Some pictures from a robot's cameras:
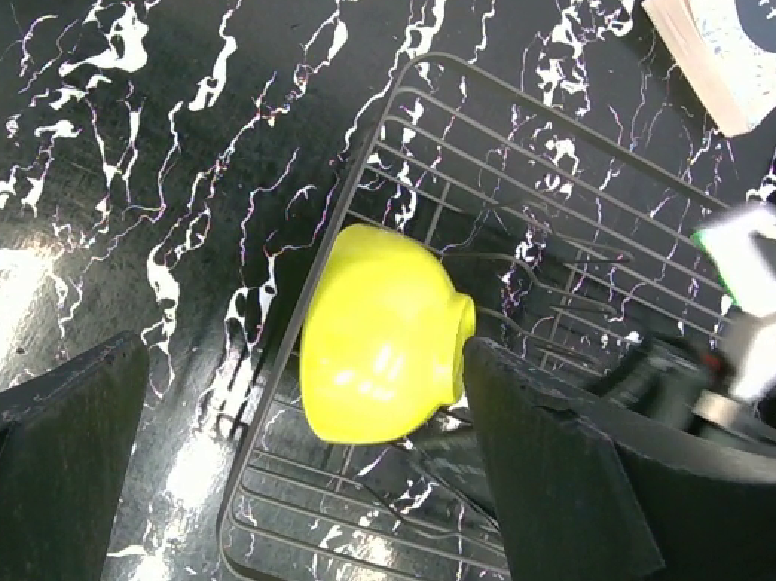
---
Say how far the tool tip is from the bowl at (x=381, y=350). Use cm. roughly 10.0 centimeters
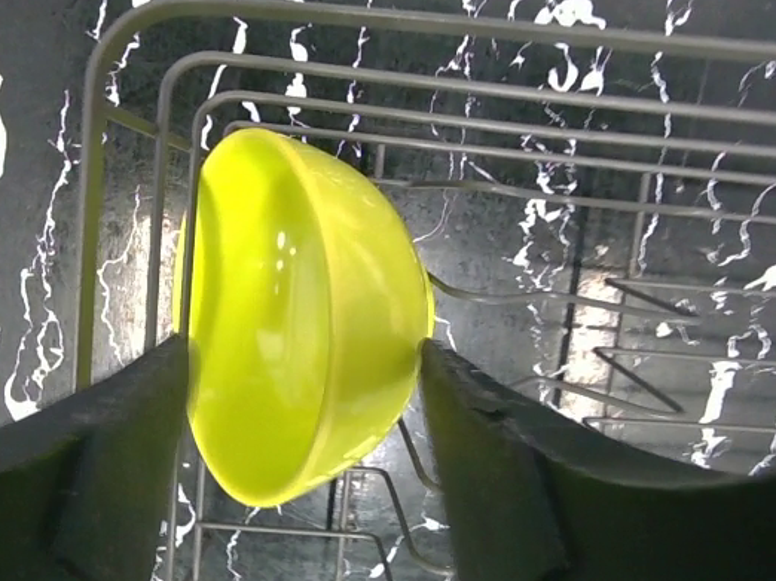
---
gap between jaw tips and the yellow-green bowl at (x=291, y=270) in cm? It's 6.8 centimeters.
